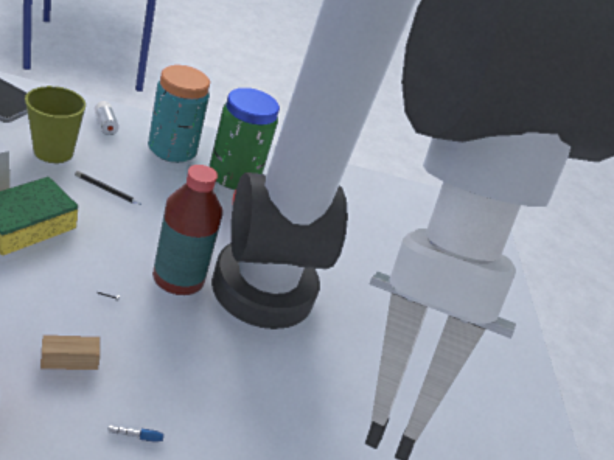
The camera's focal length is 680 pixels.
> If I'm looking through this camera, how far away is point x=261, y=140? I need it in centimetres. Leave out the unit.
90.3
> Which lies at a shorter distance from the camera: point x=378, y=283 or point x=174, y=153?
point x=378, y=283
> Which of point x=543, y=221 or the jar @ x=179, y=114 is the shorter distance from the camera?
jar @ x=179, y=114
> State how much farther from the camera point x=226, y=182 is than point x=80, y=261. I need it in centimetres. Leave out the unit.
17.7
